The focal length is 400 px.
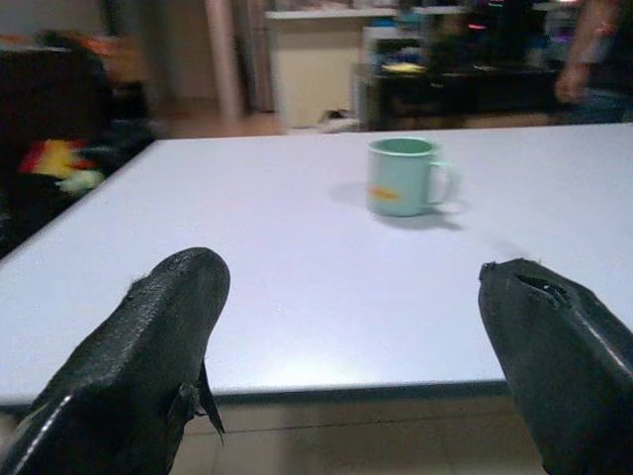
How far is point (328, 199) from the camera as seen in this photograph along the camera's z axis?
55.6 cm

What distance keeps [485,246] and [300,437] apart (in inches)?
28.33

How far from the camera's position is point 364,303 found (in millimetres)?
348

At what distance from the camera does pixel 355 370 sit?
0.280m

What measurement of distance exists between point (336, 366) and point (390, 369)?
37mm

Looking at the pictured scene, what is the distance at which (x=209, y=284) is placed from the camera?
0.088 meters

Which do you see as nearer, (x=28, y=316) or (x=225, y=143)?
(x=28, y=316)

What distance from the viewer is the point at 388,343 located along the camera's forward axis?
30.3cm

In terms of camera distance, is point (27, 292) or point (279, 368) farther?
point (27, 292)

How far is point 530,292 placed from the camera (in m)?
0.079

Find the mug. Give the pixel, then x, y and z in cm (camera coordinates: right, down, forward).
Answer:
(404, 176), at (10.0, -7.5, 47.0)

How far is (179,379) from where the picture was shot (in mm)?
73

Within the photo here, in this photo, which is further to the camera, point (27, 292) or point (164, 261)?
point (27, 292)

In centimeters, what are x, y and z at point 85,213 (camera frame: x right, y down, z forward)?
(-31.4, -3.8, 54.2)

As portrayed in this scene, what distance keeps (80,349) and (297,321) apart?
10.77 inches

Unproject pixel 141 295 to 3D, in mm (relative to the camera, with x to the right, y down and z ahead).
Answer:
(-32, 10, 72)

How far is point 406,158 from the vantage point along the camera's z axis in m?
0.458

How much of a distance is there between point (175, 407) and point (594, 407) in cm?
6.9
